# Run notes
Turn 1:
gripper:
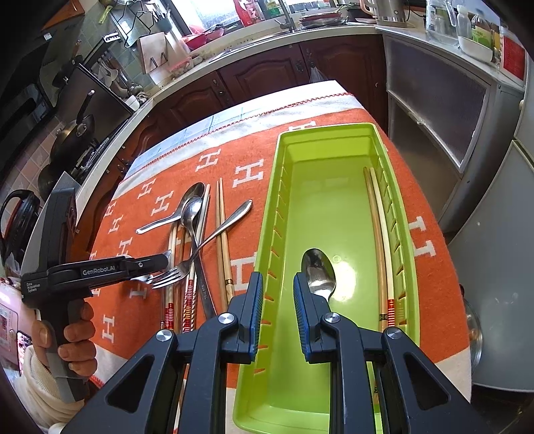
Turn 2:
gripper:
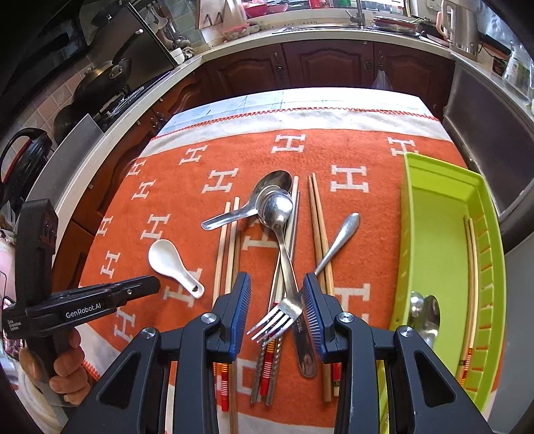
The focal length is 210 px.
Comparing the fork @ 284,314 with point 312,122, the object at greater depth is point 312,122.
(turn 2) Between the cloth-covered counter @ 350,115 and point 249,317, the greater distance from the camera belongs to the cloth-covered counter @ 350,115.
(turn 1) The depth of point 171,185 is thirty-five centimetres.
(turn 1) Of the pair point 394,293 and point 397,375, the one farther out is point 394,293.
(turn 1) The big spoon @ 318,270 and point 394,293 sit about seven centimetres from each other.
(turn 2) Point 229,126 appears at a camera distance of thirty-six centimetres.
